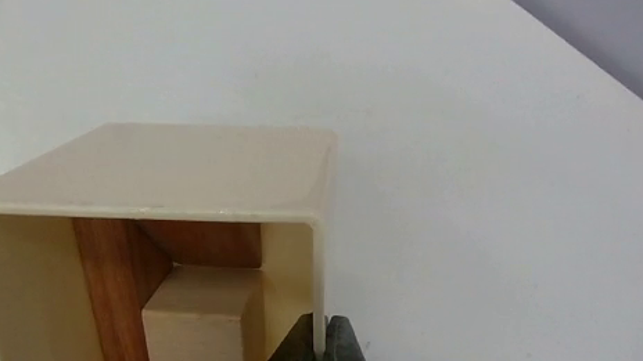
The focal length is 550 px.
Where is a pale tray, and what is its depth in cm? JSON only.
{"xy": [153, 161], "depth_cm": 14.3}
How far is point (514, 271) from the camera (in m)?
0.426
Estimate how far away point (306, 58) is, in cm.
34.4
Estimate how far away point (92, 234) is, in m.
0.161
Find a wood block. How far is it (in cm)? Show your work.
Pixel: (201, 335)
Opposite edges: (144, 334), (263, 324)
Size in pixels = √((263 - 144)² + (334 - 324)²) = 119 px
Physical size ≈ 4.0 cm
Distance from the camera = focal length · physical size / size in pixels = 550 · 4.0 / 119 = 18.5 cm
